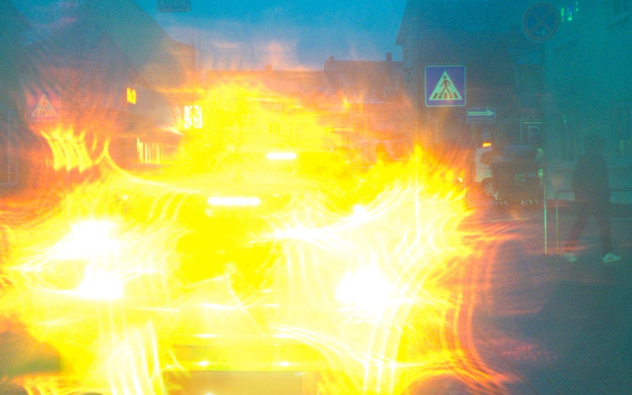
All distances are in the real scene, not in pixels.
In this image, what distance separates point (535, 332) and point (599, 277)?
4532mm

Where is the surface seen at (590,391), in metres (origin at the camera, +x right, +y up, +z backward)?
(1.76, -1.23, -8.38)

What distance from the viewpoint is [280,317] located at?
6.00 metres

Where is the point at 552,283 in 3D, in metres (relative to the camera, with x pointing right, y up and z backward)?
(2.70, -0.98, -14.94)

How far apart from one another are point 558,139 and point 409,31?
8243 millimetres

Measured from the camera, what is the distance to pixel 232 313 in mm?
5989

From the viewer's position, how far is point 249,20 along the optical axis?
606 centimetres

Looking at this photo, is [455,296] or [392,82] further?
[392,82]

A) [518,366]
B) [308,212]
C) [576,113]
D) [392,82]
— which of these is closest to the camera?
[308,212]

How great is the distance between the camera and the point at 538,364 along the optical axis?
9388mm

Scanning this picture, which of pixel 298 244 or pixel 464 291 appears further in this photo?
pixel 464 291

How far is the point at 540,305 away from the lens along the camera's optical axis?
510 inches

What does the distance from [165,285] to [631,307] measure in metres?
7.62

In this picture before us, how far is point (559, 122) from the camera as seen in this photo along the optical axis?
30.9m

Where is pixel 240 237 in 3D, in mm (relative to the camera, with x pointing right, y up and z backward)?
(-354, -185, -6145)

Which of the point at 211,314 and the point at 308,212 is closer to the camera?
the point at 211,314

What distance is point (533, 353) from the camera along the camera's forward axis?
10.1 meters

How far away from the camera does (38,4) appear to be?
30.3m

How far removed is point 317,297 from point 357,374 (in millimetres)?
396

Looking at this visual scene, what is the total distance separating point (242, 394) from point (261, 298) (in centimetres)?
44

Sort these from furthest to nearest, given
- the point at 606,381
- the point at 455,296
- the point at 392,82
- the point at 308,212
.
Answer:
the point at 392,82, the point at 455,296, the point at 606,381, the point at 308,212

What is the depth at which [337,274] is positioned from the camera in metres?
6.10

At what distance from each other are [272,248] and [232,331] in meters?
0.42
